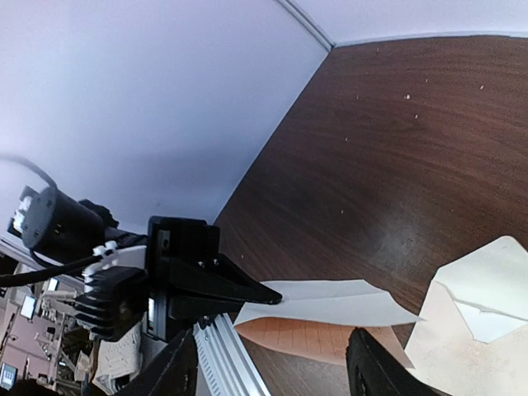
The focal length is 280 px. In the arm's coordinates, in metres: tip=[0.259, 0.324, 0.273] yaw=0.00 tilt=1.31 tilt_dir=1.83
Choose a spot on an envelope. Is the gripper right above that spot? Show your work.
Envelope: at (466, 348)
Spot straight below the gripper: (441, 367)
Offset right in the image ≈ 0.032 m
Offset up in the image ≈ 0.010 m
Image right, in the arm's axes = (cos(yaw), sin(yaw)) = (cos(0.00), sin(0.00)) = (1.000, 0.000)
Image up, in the arm's axes = (-sin(yaw), cos(yaw)) = (0.000, 1.000)
Move = offset right × image right + offset up × image up = 0.032 × (1.000, 0.000) + 0.010 × (0.000, 1.000) = (0.032, 0.010) m
Target = tip + move = (0.259, 0.324) + (0.032, 0.010) = (0.291, 0.334) m
Distance to move = √(0.032² + 0.010²) = 0.034 m
Lined up (within 0.02 m)? 0.034 ≥ 0.02, so no
